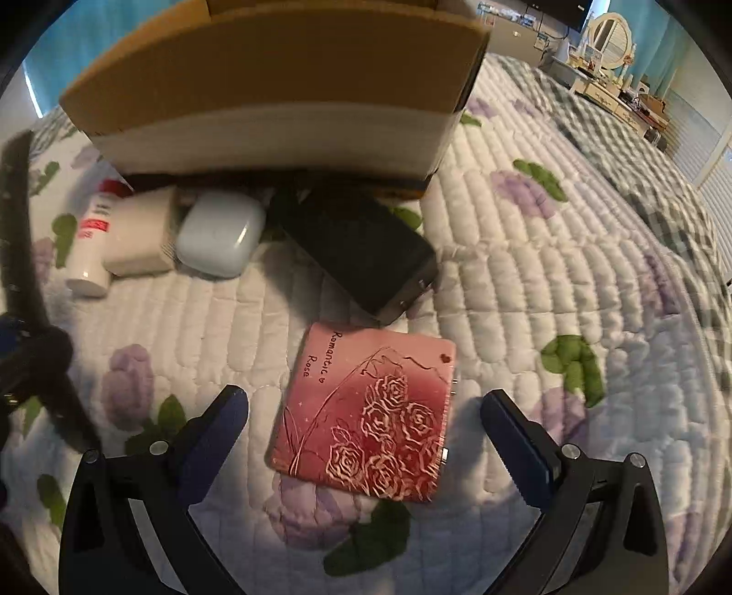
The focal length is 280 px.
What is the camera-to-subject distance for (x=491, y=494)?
96mm

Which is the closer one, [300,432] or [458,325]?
[300,432]

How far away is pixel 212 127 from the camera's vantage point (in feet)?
0.317

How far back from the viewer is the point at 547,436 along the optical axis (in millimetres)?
69

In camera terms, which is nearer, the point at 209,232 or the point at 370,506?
the point at 370,506

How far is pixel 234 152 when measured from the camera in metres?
0.115

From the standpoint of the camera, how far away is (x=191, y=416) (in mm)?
107

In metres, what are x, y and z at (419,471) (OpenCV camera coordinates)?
(0.020, 0.061, 0.091)

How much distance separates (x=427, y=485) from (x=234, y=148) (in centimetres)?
17.0

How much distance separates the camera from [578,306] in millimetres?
114

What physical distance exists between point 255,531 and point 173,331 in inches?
4.14

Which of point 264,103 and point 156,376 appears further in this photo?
point 156,376

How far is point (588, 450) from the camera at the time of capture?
91 mm

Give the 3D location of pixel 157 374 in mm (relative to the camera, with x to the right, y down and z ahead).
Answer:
(-105, 33, 111)

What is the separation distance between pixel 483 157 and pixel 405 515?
215 millimetres

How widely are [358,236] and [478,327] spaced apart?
67mm

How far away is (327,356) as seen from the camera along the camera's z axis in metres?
0.119

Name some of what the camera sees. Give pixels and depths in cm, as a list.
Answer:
- white block (142, 238): 11.9 cm
- pink rose-patterned case (371, 412): 10.5 cm
- black box (362, 252): 11.2 cm
- white rounded case (220, 234): 12.8 cm
